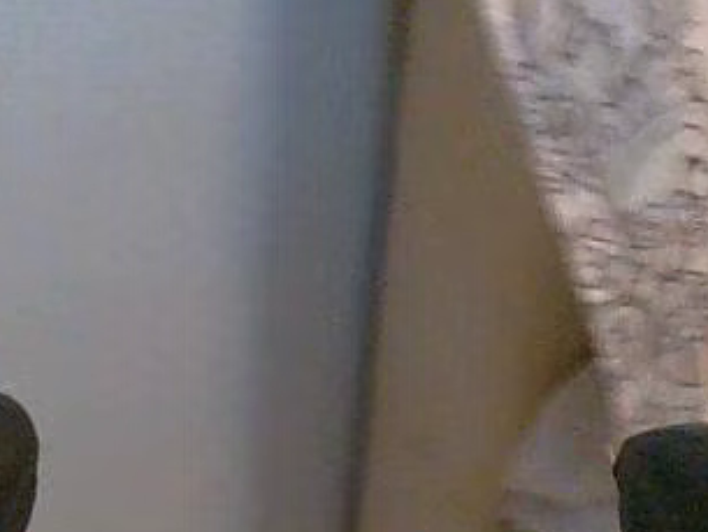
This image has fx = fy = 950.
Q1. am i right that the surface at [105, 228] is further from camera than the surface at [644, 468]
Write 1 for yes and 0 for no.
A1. 1

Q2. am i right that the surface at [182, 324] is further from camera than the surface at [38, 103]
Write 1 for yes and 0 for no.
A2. 1

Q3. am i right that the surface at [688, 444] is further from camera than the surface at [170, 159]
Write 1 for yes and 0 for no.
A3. 0

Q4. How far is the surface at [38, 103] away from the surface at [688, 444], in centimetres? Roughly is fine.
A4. 40 cm

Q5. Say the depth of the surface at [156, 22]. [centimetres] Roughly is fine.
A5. 48 cm

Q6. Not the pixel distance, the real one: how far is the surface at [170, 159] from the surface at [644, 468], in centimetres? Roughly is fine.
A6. 44 cm

